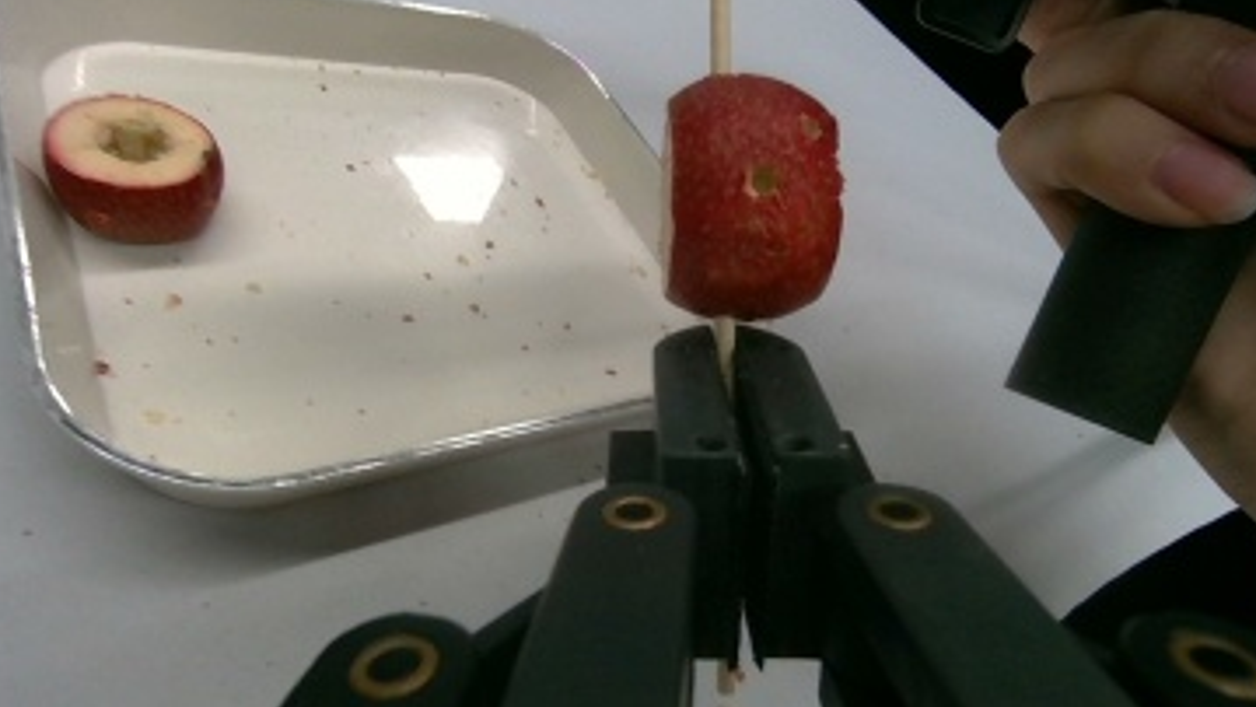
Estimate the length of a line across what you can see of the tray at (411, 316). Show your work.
True size ≈ 15.4 cm
Edge pixels: (17, 257), (648, 148)
Size in the image = sqrt((648 - 17)^2 + (257 - 148)^2) = 640 px
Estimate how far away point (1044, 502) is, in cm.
22.2
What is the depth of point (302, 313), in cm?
15.5
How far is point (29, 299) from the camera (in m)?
0.115
